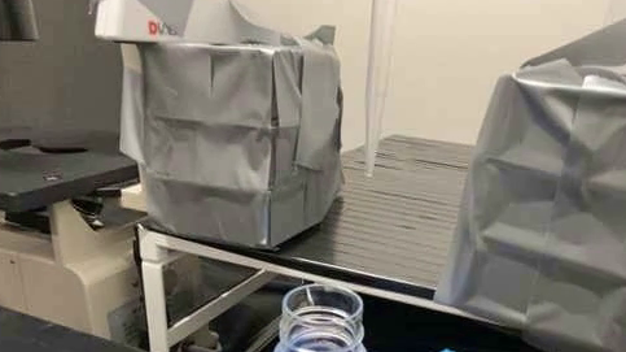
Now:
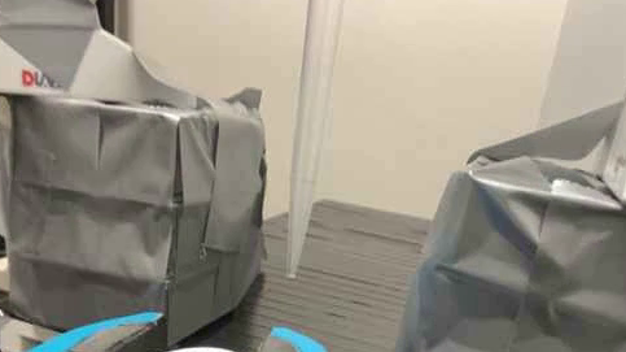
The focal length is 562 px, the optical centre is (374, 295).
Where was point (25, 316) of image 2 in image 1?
[160, 227]
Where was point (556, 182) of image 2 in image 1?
[587, 78]
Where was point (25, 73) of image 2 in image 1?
[150, 23]
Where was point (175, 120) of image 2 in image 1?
[270, 53]
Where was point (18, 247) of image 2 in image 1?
[152, 170]
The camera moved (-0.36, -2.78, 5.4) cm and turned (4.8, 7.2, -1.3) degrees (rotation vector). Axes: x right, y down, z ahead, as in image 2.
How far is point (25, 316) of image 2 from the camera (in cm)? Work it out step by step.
Same point in image 1: (160, 227)
Lens distortion: too large to triangulate
Estimated depth: about 29.4 cm
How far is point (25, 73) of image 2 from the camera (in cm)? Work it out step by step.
Same point in image 1: (150, 23)
Lens distortion: too large to triangulate
Estimated depth: about 24.7 cm
